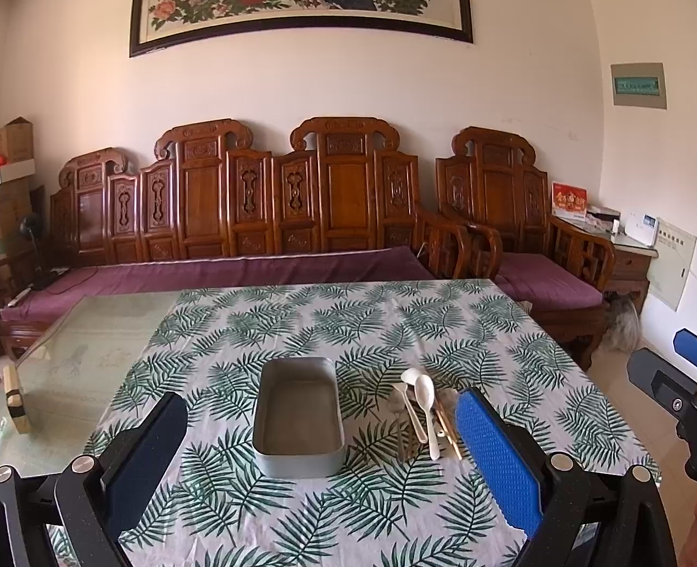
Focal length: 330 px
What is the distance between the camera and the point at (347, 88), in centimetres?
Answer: About 144.2 centimetres.
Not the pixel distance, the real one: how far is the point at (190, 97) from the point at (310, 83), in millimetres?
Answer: About 613 millimetres.
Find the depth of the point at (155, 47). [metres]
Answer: About 1.196 metres.
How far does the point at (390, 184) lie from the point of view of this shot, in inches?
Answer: About 61.4 inches.
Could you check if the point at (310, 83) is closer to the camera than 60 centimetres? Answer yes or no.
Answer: No.
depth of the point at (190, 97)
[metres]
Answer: About 1.361 metres.
